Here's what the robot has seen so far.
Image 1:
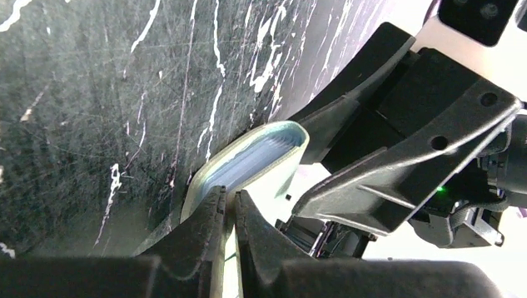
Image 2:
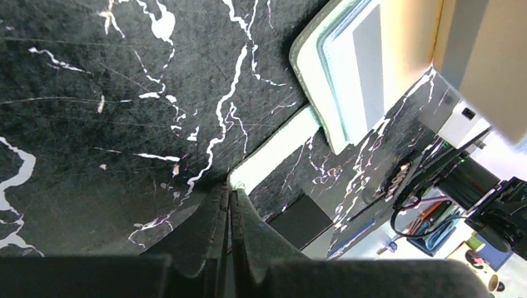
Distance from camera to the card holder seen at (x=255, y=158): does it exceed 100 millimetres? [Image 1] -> yes
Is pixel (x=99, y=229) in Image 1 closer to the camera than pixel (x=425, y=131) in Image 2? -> yes
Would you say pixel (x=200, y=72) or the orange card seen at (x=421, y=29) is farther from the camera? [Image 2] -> the orange card seen at (x=421, y=29)
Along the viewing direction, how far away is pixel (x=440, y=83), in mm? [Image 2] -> 253 millimetres
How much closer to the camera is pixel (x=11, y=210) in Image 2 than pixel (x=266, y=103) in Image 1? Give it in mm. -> 105 millimetres
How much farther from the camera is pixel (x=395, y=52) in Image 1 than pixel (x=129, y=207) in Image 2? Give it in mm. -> 105 millimetres
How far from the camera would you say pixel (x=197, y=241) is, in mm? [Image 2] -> 86 millimetres
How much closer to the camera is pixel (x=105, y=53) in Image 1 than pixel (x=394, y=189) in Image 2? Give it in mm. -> 318 millimetres
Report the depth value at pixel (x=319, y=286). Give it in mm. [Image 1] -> 32 millimetres
